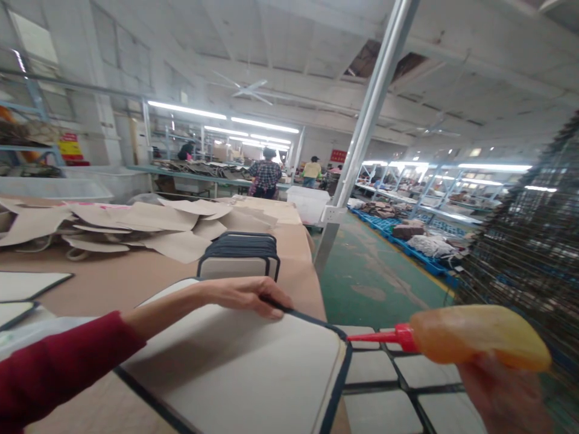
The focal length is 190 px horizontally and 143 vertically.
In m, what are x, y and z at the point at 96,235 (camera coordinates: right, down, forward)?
(-0.761, 0.102, 0.856)

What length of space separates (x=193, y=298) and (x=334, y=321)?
1.479 metres

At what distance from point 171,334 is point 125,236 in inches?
33.59

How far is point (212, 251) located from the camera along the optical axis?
45.1cm

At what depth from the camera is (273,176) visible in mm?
3019

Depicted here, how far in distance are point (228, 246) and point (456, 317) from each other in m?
0.434

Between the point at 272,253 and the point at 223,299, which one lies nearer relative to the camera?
the point at 223,299

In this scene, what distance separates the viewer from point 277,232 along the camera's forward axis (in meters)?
1.298

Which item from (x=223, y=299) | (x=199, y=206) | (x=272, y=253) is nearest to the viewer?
(x=223, y=299)

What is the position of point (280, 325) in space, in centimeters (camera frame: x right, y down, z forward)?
(-1.0, 17.6, 23.0)

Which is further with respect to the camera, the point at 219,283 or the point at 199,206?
the point at 199,206

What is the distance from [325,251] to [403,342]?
0.634m

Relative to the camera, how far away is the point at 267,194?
3.246m

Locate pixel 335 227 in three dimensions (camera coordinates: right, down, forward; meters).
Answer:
(0.188, 0.055, 0.755)

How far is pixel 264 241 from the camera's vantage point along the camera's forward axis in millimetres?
531

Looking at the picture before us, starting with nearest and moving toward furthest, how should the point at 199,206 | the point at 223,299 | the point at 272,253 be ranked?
the point at 223,299 → the point at 272,253 → the point at 199,206

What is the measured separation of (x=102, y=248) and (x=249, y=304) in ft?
2.850

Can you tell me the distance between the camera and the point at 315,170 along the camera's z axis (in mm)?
6045

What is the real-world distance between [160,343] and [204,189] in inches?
177.22

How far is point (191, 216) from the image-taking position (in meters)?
0.996

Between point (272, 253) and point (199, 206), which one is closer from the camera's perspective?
point (272, 253)

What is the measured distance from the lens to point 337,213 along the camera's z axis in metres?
0.710

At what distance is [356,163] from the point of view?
63.9 centimetres
